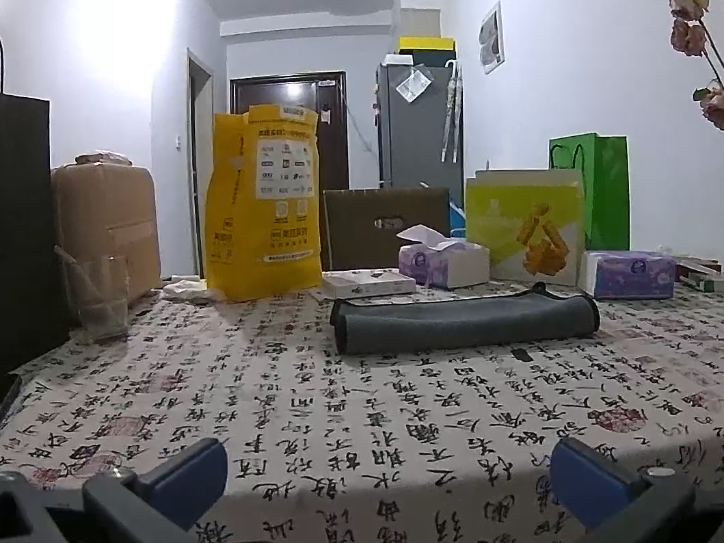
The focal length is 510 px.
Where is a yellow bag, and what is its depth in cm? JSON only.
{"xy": [262, 230], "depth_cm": 77.4}
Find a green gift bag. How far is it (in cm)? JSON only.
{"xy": [596, 156], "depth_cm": 83.8}
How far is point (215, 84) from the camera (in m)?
4.36
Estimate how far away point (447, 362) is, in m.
0.49
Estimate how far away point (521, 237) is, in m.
0.87
